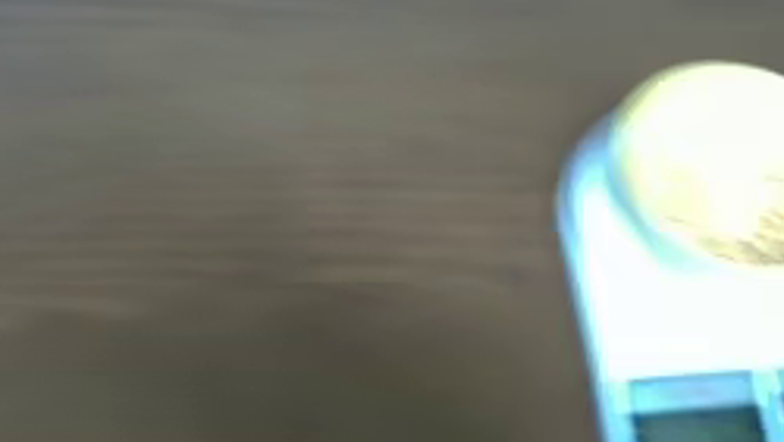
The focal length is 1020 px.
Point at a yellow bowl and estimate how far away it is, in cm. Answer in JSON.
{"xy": [747, 164], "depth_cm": 51.4}
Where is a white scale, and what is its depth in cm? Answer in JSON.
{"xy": [735, 349], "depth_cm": 47.9}
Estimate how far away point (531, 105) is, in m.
0.584
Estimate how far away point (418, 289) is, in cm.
50.5
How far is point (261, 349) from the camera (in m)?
0.477
